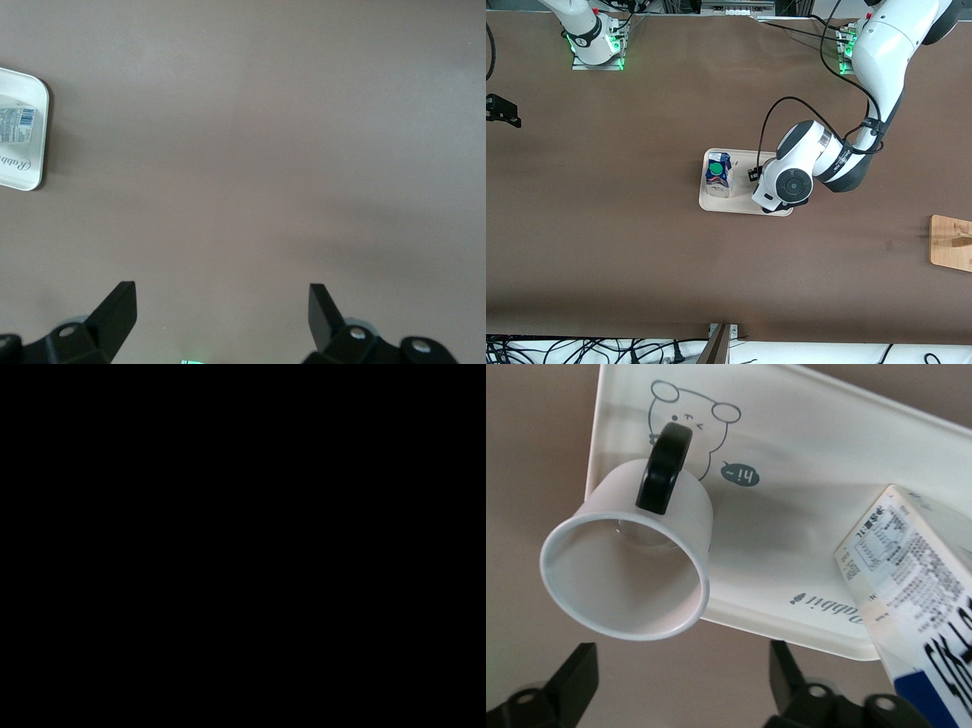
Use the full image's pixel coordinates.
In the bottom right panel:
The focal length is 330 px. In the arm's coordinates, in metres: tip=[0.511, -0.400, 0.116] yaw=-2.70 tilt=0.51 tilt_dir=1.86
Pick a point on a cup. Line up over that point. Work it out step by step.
Cup: pixel (630, 566)
Going straight down, the gripper lands at: (692, 604)
Gap right in the image: about -0.054 m
Gap up in the image: about -0.020 m (as if seen from straight overhead; perspective puts the point's pixel above the landing spot)
Image right, in the arm's axes = (cos(yaw), sin(yaw)) = (cos(-2.70), sin(-2.70)) = (-0.904, -0.427)
Image up, in the arm's axes = (-sin(yaw), cos(yaw)) = (0.427, -0.904)
Move = gap right * image right + gap up * image up = -0.054 * (-0.904, -0.427) + (-0.020) * (0.427, -0.904) = (0.040, 0.041) m
Target = tip + move = (0.511, -0.400) + (0.040, 0.041) = (0.551, -0.359) m
Distance to move = sqrt(0.040^2 + 0.041^2) = 0.057 m
Lined up before the move (within 0.02 m)? 0.057 >= 0.02, so no
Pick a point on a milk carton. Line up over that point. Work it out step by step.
Milk carton: pixel (920, 575)
Going straight down, the gripper lands at: (692, 604)
Gap right in the image: about 0.129 m
Gap up in the image: about 0.014 m
Image right, in the arm's axes = (cos(yaw), sin(yaw)) = (cos(-2.70), sin(-2.70)) = (-0.904, -0.427)
Image up, in the arm's axes = (-sin(yaw), cos(yaw)) = (0.427, -0.904)
Move = gap right * image right + gap up * image up = 0.129 * (-0.904, -0.427) + 0.014 * (0.427, -0.904) = (-0.111, -0.068) m
Target = tip + move = (0.511, -0.400) + (-0.111, -0.068) = (0.400, -0.468) m
Distance to move = sqrt((-0.111)^2 + (-0.068)^2) = 0.130 m
Lined up before the move (within 0.02 m)? 0.130 >= 0.02, so no
